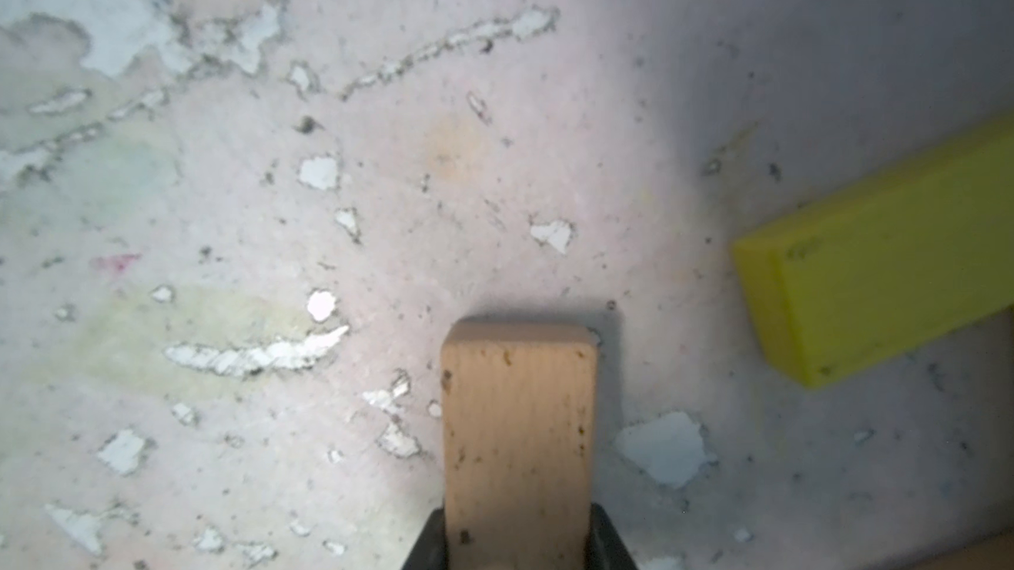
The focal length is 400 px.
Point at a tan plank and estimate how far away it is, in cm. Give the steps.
Position in the image: (519, 371)
Opposite edges: (445, 479), (590, 482)
Apparent span = √((590 - 445)² + (482 - 479)²) = 145 px
True span ≈ 2.8 cm
Depth = focal length × true span / apparent span = 400 × 2.8 / 145 = 7.7 cm
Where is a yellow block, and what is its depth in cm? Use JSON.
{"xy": [934, 244], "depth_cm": 6.9}
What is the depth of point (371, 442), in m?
0.092
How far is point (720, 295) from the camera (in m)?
0.086
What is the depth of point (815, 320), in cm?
7.2
